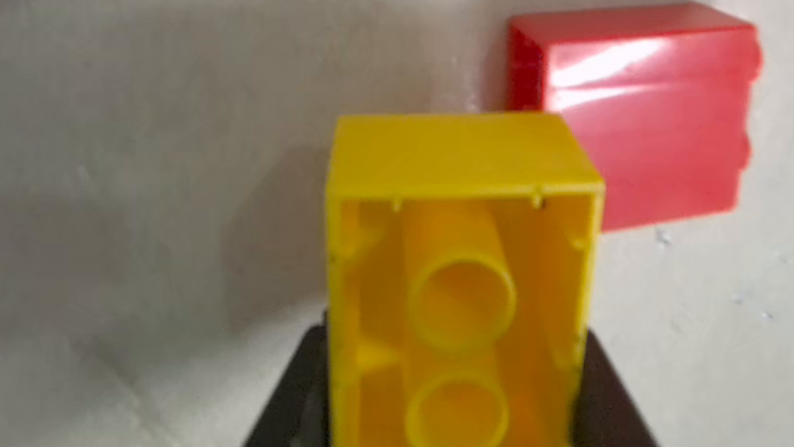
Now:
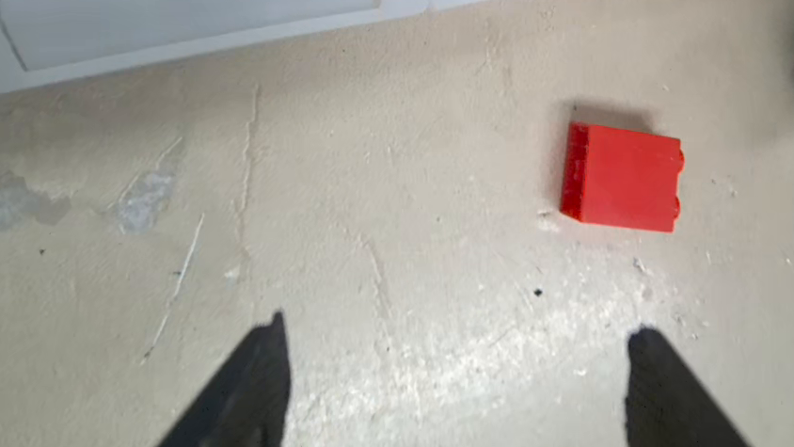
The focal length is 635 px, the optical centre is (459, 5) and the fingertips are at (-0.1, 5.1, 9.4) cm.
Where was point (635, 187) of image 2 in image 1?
[658, 142]
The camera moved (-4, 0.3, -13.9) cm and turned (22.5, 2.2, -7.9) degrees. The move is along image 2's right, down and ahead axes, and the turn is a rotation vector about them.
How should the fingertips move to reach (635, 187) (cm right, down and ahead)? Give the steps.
In image 1: (658, 142)
Lens distortion: small
With the camera's turn undone = (658, 142) rotated by (-22.5, -2.2, 7.9) degrees = (624, 472)
Shift in y = 472 − 187 = 285 px
Pixels from centre = 472 − 5 = 467 px
Depth = (focal length × move down − pixels from centre × move ahead) / shift = (635 × 0.3 − 467 × (-13.9)) / 285 = (190.5 − (-6491.3)) / 285 = 6681.8 / 285 = 23.4 cm
Right of the camera ≈ 6.5 cm
Down from the camera ≈ 6.3 cm
Offset = (right, down, depth) − fingertips = (6.5, 6.3, 23.4) − (-0.1, 5.1, 9.4) = (6.6, 1.2, 14.0) cm
Between the fingers? no
